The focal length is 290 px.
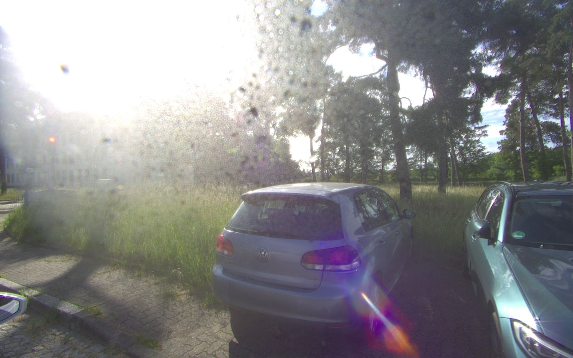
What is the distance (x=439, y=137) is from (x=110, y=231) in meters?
7.62

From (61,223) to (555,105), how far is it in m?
55.8

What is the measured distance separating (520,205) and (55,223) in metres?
9.72

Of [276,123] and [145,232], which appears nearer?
[145,232]

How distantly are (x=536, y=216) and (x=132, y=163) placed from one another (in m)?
56.1

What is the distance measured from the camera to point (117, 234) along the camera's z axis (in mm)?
5952

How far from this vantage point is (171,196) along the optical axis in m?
6.40

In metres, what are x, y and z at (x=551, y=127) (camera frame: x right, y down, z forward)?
(35.65, -7.38, 39.42)

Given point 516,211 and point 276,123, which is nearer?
point 516,211

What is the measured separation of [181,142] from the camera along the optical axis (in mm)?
27981

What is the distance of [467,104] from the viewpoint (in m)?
6.95

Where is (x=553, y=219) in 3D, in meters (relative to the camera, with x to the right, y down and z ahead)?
(3.59, 0.45, 3.94)

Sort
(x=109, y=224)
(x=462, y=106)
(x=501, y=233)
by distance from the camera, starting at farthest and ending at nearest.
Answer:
(x=462, y=106) > (x=109, y=224) > (x=501, y=233)

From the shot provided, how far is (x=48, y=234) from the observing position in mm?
6987

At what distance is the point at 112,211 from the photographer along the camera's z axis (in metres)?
6.54

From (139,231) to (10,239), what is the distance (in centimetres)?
522

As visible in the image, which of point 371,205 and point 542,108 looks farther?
point 542,108

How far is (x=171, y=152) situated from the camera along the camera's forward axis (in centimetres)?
2810

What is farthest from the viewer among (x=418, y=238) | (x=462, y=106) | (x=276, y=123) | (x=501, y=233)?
(x=276, y=123)

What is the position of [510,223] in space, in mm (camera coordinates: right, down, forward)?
(2079, 351, 2721)

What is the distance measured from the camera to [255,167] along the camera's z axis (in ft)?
82.1

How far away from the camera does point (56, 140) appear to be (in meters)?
61.5

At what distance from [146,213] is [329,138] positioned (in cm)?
4920
